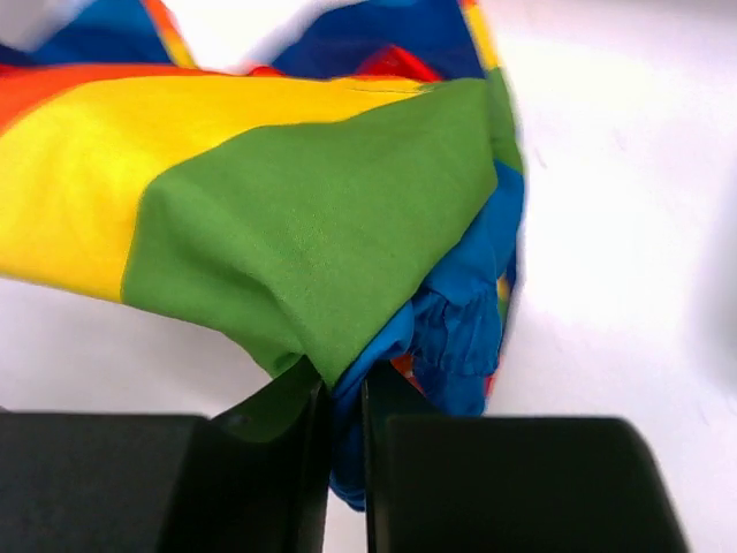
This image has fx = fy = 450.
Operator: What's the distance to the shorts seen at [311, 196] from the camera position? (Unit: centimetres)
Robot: around 12.6 cm
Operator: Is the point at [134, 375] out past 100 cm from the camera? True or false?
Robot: false
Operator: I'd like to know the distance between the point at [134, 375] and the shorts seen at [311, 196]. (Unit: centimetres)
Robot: around 46.6 cm
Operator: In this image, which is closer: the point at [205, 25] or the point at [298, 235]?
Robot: the point at [298, 235]
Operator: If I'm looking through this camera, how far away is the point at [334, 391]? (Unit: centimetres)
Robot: around 9.7 cm
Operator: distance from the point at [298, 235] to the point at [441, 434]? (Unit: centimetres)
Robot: around 9.2 cm
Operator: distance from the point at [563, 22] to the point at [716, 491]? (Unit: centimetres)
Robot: around 43.3 cm
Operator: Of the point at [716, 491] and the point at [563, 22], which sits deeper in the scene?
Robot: the point at [563, 22]
